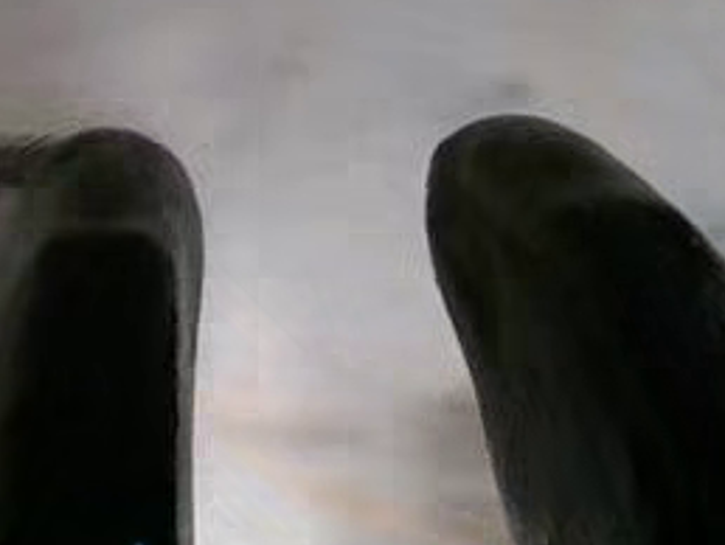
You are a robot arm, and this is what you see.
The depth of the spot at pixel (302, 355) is 0.654 meters.
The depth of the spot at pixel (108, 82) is 0.606 meters.
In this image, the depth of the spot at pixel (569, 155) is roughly 0.090 meters.
